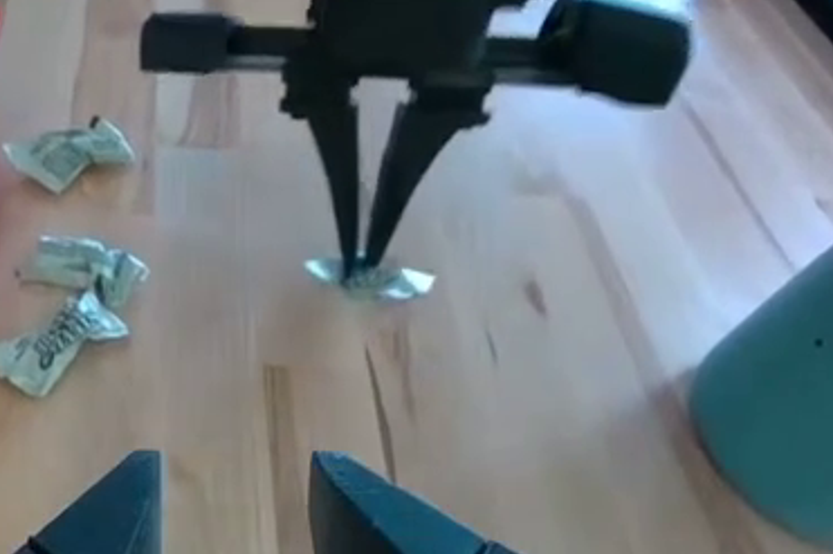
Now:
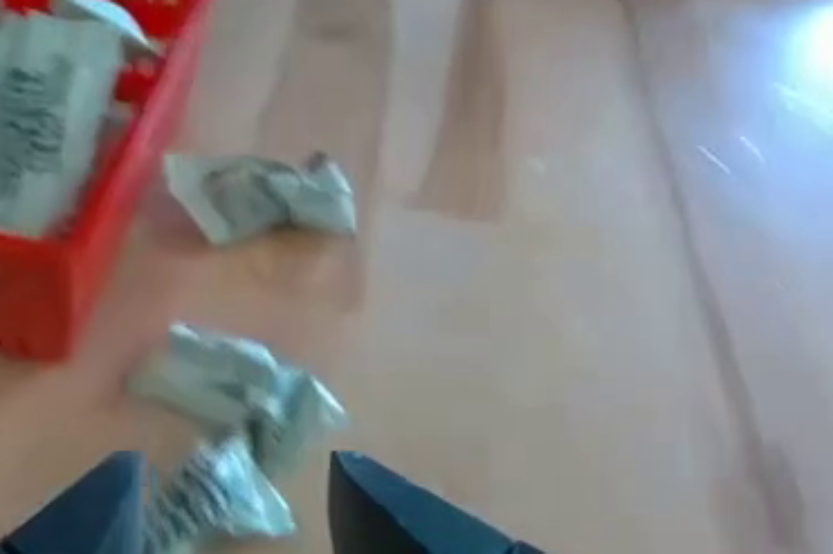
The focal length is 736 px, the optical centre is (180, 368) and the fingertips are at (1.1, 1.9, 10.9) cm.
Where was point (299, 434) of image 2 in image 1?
[122, 284]
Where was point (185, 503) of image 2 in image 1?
[65, 327]
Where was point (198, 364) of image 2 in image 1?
[61, 256]
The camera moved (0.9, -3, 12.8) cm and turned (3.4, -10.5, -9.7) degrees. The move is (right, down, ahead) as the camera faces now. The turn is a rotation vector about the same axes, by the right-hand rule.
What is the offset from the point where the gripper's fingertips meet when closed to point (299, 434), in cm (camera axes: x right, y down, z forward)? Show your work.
In image 1: (122, 284)
Lens distortion: small
Without the rotation = (122, 284) rotated by (-3.4, 10.5, 9.7) degrees = (268, 331)
Parallax in y = 331 - 434 = -103 px
Pixels from centre = 331 - 368 = -37 px
Depth = (focal length * move down - pixels from centre * move ahead) / parallax = (736 * (-3) - (-37) * 12.8) / (-103) = (-2208 - (-473.6)) / (-103) = -1734.4 / (-103) = 16.8 cm
Right of the camera = (x - centre x) * depth / focal length = (299 - 180) * 16.8 / 736 = 2.7 cm
Down from the camera = (y - centre y) * depth / focal length = (434 - 368) * 16.8 / 736 = 1.5 cm
From the fingertips = (right, down, depth) - fingertips = (2.7, 1.5, 16.8) - (1.1, 1.9, 10.9) = (1.6, -0.4, 5.9) cm
If I closed now, would that point be between the fingertips? no
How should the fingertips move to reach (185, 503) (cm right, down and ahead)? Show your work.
In image 1: (65, 327)
Lens distortion: small
Without the rotation = (65, 327) rotated by (-3.4, 10.5, 9.7) degrees = (205, 364)
Parallax in y = 364 - 503 = -139 px
Pixels from centre = 364 - 368 = -4 px
Depth = (focal length * move down - pixels from centre * move ahead) / parallax = (736 * (-3) - (-4) * 12.8) / (-139) = (-2208 - (-51.2)) / (-139) = -2156.8 / (-139) = 15.5 cm
Right of the camera = (x - centre x) * depth / focal length = (185 - 180) * 15.5 / 736 = 0.1 cm
Down from the camera = (y - centre y) * depth / focal length = (503 - 368) * 15.5 / 736 = 2.8 cm
From the fingertips = (right, down, depth) - fingertips = (0.1, 2.8, 15.5) - (1.1, 1.9, 10.9) = (-1.0, 0.9, 4.6) cm
If I closed now, would that point be between the fingertips? no
